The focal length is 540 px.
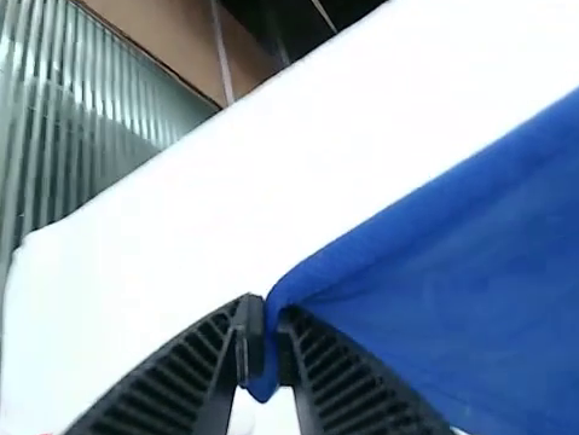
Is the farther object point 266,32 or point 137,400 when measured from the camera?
point 266,32

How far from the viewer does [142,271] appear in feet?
1.729

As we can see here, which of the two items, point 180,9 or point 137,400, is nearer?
point 137,400

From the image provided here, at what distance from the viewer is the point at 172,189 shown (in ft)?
1.835

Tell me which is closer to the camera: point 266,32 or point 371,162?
point 371,162

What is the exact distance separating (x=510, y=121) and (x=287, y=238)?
18.7cm

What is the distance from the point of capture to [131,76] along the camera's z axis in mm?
1329

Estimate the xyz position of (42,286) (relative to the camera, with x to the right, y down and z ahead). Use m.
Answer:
(-0.274, 0.077, 0.609)

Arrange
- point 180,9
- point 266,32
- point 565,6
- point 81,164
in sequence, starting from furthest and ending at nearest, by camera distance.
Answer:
point 266,32 → point 180,9 → point 81,164 → point 565,6

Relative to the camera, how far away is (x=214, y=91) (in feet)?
5.407

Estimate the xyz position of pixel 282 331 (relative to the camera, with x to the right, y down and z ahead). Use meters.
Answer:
(-0.002, 0.025, 0.118)

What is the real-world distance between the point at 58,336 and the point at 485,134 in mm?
444

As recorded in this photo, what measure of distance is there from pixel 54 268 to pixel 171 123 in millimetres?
808

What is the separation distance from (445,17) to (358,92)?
0.093 metres

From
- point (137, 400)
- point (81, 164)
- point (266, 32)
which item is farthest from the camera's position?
point (266, 32)

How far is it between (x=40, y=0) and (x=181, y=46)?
0.471m

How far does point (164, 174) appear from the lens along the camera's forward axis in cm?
57.8

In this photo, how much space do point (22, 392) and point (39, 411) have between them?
0.139 feet

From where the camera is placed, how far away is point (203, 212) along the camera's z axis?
1.694 feet

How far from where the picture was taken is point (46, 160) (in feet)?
3.227

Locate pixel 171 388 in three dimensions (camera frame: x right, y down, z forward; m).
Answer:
(-0.021, 0.031, 0.097)

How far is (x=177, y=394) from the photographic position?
3.77 inches

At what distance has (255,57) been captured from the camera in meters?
2.038
